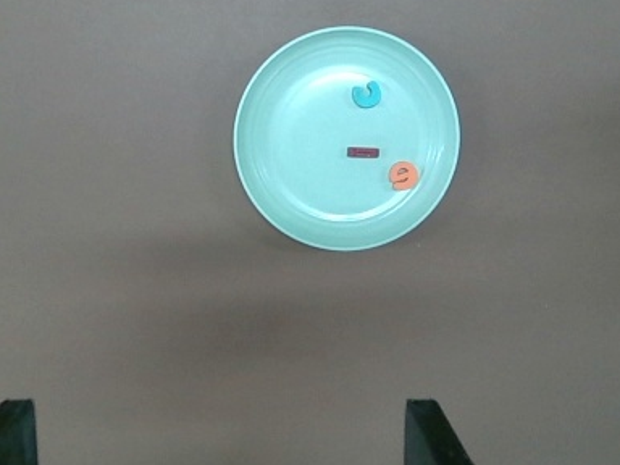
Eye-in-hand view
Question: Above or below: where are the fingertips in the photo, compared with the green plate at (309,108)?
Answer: In the photo, the fingertips are below the green plate at (309,108).

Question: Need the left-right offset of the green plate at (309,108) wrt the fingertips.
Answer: Approximately 5.2cm to the right.

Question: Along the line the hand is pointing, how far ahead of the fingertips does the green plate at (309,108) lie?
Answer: That'd be 40.8cm.

